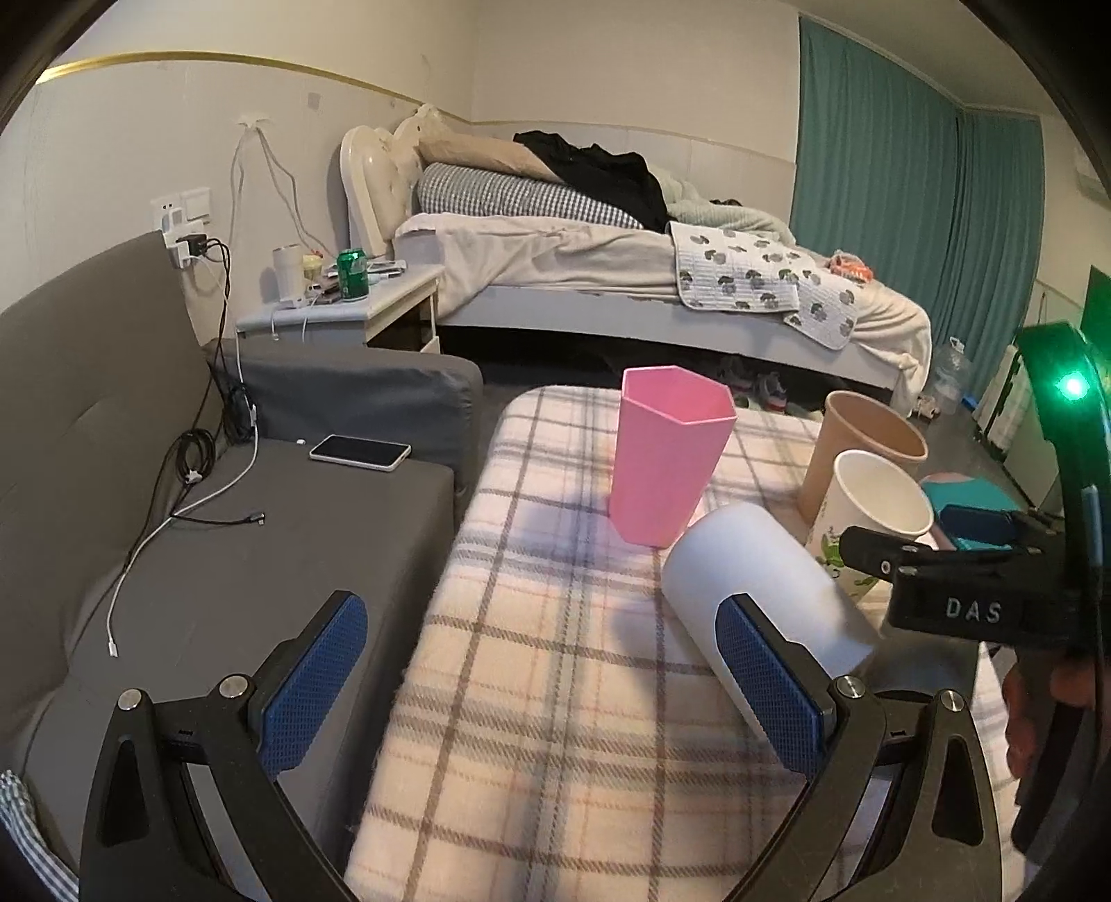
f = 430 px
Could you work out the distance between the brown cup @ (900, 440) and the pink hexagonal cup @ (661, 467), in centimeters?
21.1 cm
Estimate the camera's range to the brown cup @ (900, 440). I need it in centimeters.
23.6 cm
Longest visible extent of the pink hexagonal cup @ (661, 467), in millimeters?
109 mm
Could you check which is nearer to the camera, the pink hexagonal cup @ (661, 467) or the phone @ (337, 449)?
the pink hexagonal cup
